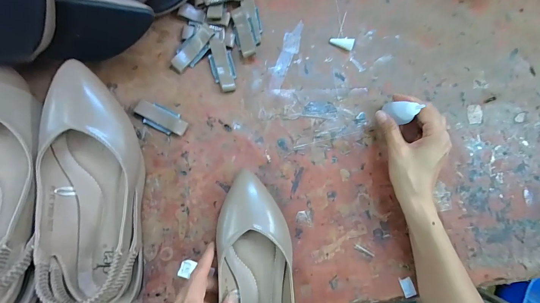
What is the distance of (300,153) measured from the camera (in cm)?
34.6

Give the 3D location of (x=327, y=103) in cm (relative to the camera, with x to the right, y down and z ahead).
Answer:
(7.8, -6.5, 36.0)

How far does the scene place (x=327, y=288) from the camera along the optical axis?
0.329m

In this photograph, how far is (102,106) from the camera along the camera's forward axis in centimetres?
26.7

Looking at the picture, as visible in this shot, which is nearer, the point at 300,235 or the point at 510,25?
the point at 300,235

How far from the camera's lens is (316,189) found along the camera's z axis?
0.344 metres

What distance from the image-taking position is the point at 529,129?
38.7 centimetres

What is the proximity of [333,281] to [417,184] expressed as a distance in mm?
156

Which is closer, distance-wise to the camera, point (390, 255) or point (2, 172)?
point (2, 172)

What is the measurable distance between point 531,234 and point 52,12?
0.606 metres

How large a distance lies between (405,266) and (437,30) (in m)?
0.339

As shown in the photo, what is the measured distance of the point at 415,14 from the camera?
39.4 centimetres

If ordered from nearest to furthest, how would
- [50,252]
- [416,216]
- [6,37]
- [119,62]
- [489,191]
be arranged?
[6,37]
[50,252]
[416,216]
[119,62]
[489,191]

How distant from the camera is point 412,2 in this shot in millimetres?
393

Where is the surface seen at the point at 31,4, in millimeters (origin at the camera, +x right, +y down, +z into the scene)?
(-184, -113, 203)

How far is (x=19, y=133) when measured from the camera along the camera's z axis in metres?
0.249

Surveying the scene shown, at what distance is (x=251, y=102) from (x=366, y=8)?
0.219 meters

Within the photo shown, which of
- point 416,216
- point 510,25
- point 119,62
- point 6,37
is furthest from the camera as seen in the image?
point 510,25

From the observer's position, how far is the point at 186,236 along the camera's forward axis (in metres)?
0.321

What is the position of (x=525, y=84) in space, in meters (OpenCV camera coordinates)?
(0.382, -0.101, 0.397)

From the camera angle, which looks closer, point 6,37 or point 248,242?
point 6,37

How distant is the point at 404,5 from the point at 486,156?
0.814ft

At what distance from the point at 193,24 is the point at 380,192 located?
33.2 cm
